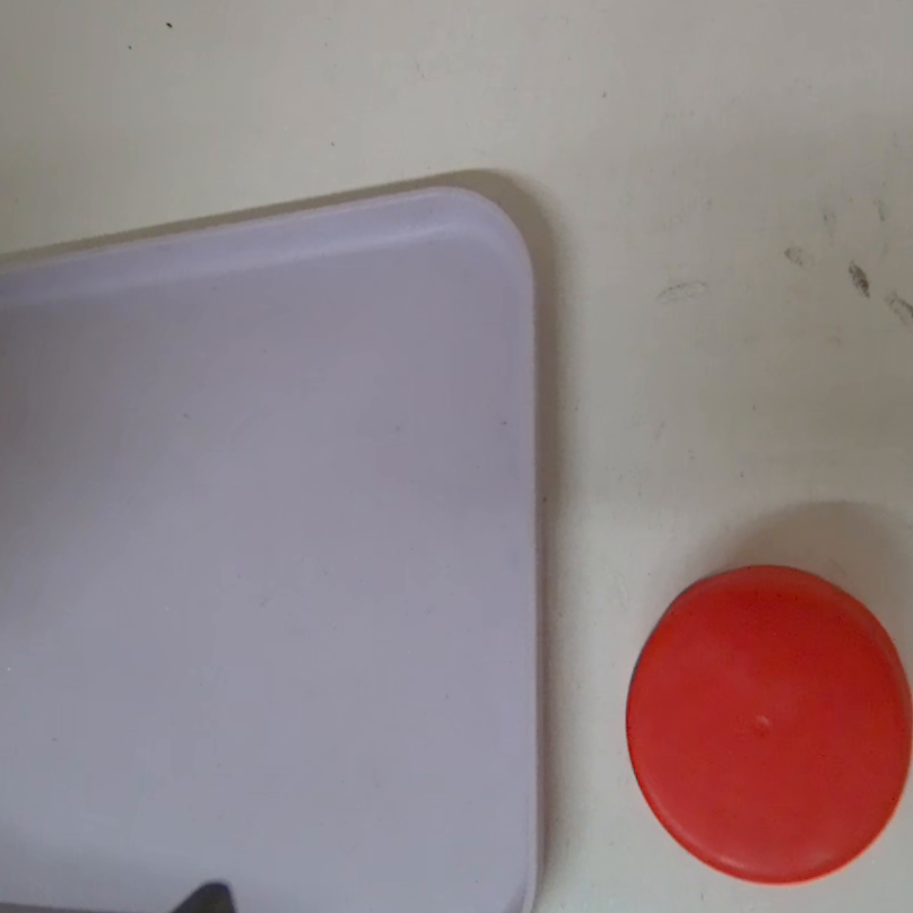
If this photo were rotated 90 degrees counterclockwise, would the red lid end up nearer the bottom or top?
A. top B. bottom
A

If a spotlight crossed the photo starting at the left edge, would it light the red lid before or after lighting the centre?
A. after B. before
A

